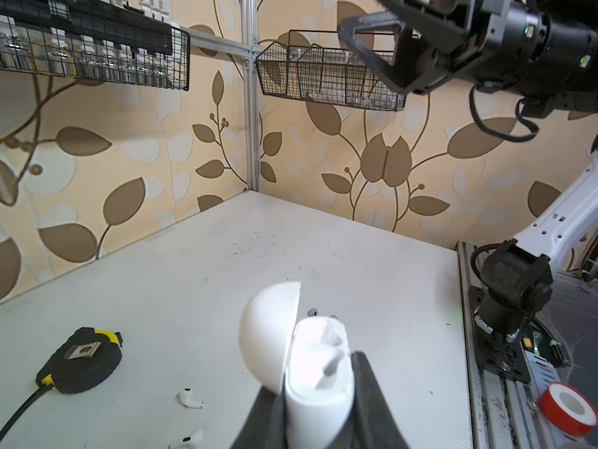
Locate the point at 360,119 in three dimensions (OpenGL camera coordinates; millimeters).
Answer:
(182, 286, -719)

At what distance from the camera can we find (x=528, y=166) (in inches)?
21.93

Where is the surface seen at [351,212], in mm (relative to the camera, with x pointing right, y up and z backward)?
(181, 39, -836)

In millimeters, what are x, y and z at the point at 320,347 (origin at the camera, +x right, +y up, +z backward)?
(7, -37, -79)

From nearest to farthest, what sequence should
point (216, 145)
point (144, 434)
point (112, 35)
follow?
point (144, 434), point (112, 35), point (216, 145)

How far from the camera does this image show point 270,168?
3.093ft

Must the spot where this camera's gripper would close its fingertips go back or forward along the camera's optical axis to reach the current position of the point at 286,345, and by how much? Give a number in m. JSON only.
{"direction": "back", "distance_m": 0.019}

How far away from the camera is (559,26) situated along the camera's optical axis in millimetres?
180

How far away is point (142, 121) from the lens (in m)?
0.59

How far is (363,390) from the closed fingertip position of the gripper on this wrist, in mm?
26

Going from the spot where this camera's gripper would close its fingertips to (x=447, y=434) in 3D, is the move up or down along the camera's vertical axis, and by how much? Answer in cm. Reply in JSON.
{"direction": "down", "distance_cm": 18.9}

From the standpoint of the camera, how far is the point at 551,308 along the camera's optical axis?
1.540ft

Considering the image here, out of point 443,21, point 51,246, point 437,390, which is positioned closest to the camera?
point 443,21

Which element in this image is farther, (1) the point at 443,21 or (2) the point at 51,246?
(2) the point at 51,246

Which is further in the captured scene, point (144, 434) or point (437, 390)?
point (437, 390)

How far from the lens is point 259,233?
2.215 ft

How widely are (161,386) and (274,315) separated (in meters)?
0.35

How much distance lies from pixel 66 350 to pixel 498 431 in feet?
1.81

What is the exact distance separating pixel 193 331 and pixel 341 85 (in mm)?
622

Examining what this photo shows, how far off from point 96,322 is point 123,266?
0.447ft

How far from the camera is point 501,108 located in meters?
0.55

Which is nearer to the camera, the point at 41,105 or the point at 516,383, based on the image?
the point at 516,383

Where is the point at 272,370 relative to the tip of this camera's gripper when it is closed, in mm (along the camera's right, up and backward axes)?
(-15, 12, 21)

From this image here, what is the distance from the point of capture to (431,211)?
0.70 meters

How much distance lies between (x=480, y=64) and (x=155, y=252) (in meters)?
0.63

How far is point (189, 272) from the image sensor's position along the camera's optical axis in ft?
1.75

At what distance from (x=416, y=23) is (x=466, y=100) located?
547mm
